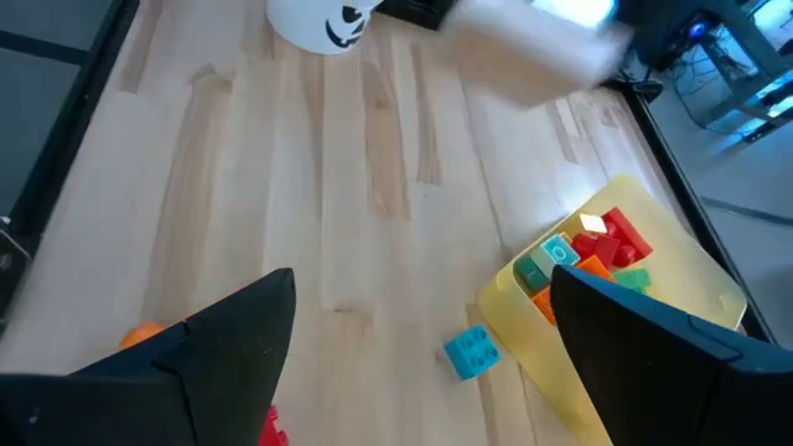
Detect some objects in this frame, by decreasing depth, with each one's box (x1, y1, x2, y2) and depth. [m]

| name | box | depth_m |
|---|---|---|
| red toy block | [602, 207, 653, 261] | 0.457 |
| yellow plastic bin | [478, 176, 746, 446] | 0.456 |
| red toy block | [613, 244, 638, 268] | 0.449 |
| light blue toy block | [613, 269, 652, 290] | 0.421 |
| red toy block | [571, 232, 598, 259] | 0.403 |
| red toy block | [594, 234, 621, 269] | 0.395 |
| light blue toy block | [514, 255, 549, 294] | 0.394 |
| light blue toy block | [529, 234, 580, 278] | 0.379 |
| blue toy block | [444, 325, 501, 380] | 0.322 |

